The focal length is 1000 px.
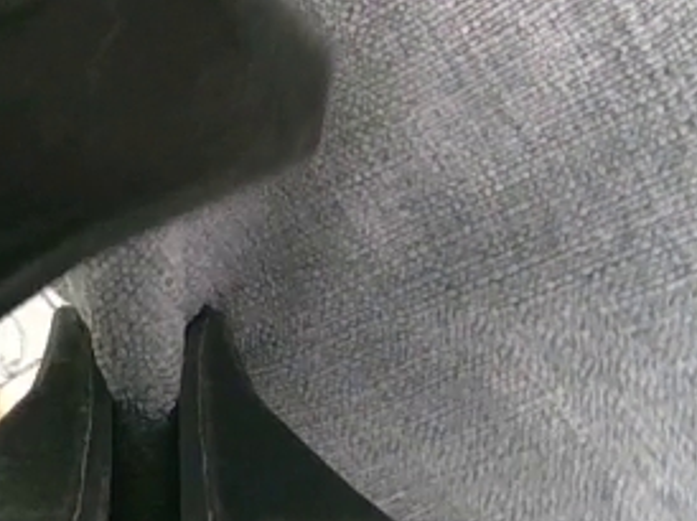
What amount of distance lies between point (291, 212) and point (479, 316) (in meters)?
0.03

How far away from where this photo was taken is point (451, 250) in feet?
0.45

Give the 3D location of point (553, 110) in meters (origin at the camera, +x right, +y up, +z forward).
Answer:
(0.024, 0.018, 0.127)

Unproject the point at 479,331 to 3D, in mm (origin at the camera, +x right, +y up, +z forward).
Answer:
(17, -9, 140)

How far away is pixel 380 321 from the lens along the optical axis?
0.14 meters

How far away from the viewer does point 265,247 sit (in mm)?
142

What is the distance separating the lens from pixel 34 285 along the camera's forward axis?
7.6 cm

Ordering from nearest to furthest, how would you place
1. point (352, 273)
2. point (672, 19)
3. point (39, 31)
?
1. point (39, 31)
2. point (672, 19)
3. point (352, 273)

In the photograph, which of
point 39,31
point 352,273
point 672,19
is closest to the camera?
point 39,31

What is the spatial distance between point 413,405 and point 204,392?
0.150 feet

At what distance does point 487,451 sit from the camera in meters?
0.15

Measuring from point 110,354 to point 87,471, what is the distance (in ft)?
0.11

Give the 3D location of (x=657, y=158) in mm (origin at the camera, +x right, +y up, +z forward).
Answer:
(36, 12, 127)

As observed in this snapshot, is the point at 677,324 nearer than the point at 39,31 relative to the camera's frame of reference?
No

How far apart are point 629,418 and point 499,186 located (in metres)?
0.04

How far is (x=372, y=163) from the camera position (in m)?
0.13

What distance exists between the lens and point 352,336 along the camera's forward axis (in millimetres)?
144

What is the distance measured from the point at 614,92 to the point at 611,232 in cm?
1.8

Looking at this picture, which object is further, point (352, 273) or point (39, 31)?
point (352, 273)

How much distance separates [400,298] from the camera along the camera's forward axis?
141 millimetres

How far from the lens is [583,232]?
5.19 inches
